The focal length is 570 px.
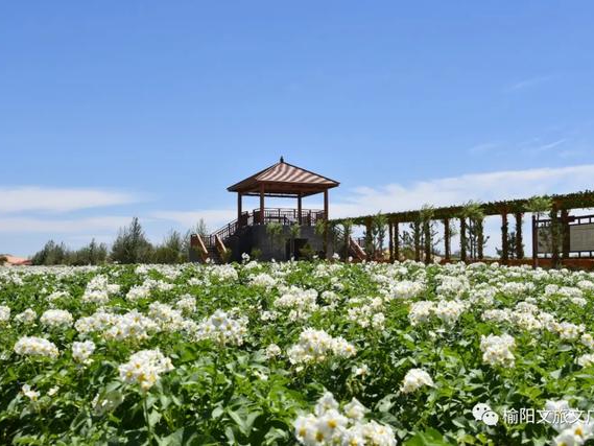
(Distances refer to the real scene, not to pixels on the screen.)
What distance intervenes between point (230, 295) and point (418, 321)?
334cm

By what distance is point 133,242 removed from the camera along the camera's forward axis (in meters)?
34.2

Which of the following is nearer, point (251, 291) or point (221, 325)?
point (221, 325)

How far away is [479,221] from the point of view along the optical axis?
25.7m

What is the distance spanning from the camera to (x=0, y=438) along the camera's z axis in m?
3.58

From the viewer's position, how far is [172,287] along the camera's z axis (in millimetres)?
7469

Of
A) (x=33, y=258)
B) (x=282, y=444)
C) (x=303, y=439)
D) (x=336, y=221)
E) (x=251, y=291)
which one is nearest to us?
(x=303, y=439)

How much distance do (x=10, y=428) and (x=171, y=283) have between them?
15.5 ft

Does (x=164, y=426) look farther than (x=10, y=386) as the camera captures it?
No

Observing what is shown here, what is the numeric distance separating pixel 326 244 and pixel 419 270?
2234cm

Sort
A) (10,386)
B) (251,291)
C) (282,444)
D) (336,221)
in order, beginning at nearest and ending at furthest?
(282,444) → (10,386) → (251,291) → (336,221)

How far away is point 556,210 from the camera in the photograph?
2379 centimetres

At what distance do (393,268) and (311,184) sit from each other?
21.2 metres

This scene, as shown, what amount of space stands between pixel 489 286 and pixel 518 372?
4721 mm

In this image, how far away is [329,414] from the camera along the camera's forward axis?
6.76 feet

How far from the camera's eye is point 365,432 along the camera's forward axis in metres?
2.14

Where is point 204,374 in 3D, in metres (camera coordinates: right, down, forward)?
(-0.50, 0.81, 3.04)

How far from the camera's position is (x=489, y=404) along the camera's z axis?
2.99 meters

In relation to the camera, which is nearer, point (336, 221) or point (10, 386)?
point (10, 386)

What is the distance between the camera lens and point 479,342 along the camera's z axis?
3967mm

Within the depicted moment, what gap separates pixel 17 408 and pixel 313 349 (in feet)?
6.16

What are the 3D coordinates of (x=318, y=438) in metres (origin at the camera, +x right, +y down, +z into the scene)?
(0.08, 0.77, 2.05)

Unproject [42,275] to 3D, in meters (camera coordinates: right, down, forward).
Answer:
(-5.36, 1.10, 11.94)
